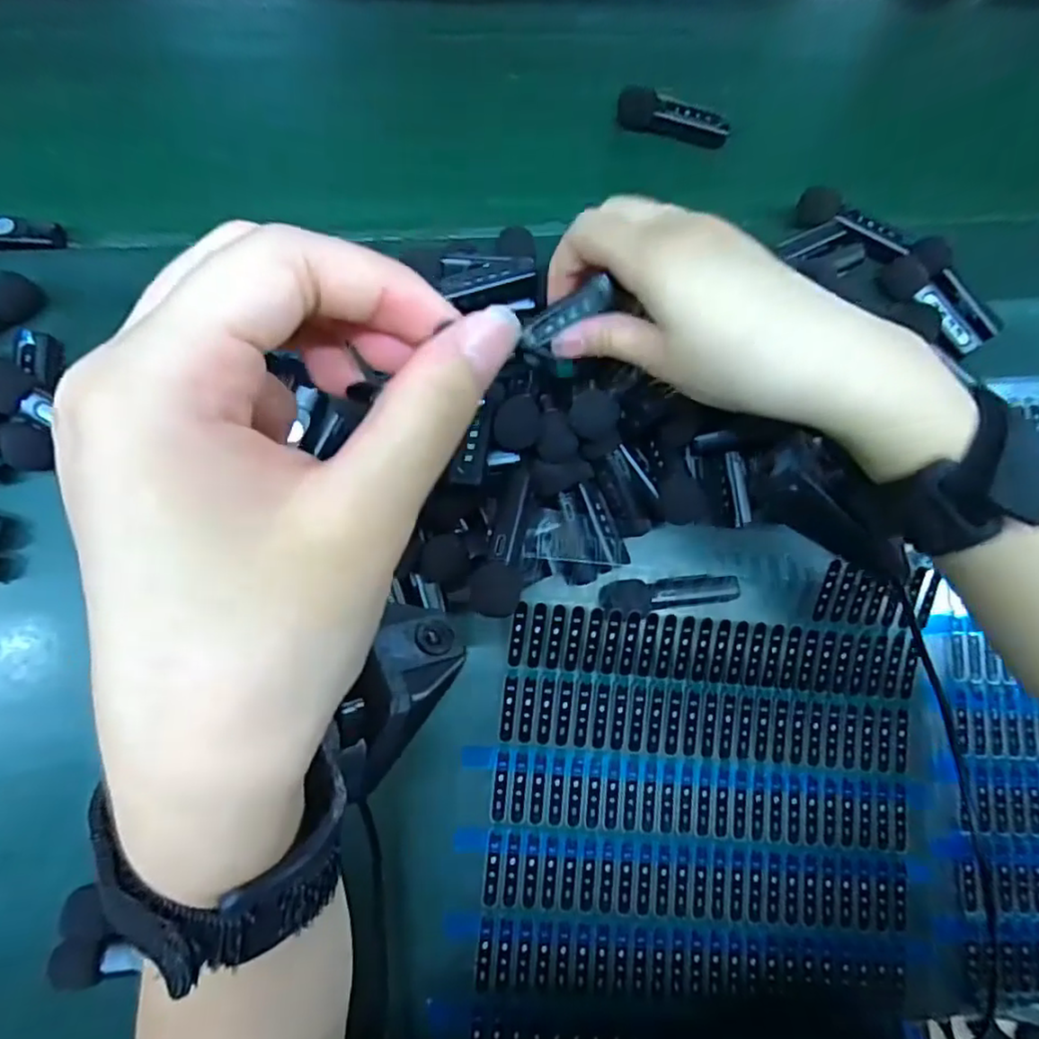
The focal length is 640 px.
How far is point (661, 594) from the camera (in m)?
0.299
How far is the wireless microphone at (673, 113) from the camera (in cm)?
36.6
